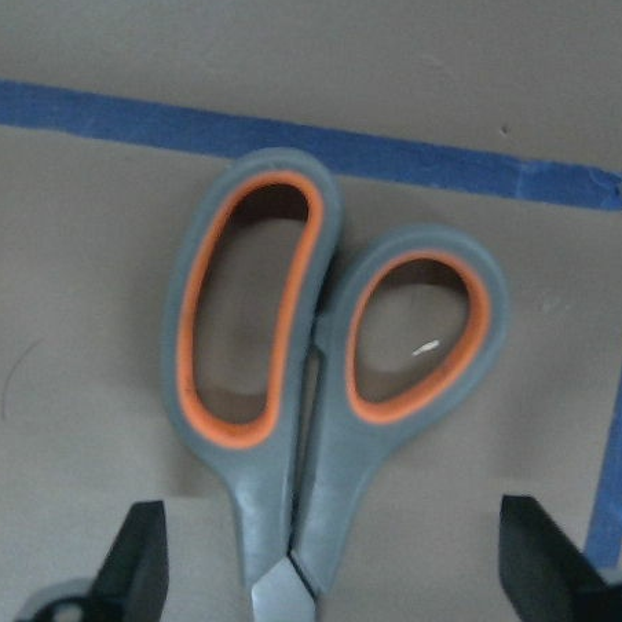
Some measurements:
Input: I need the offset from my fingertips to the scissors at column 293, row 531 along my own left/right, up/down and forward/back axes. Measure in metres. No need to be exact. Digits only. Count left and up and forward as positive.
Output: (0.01, 0.00, 0.00)
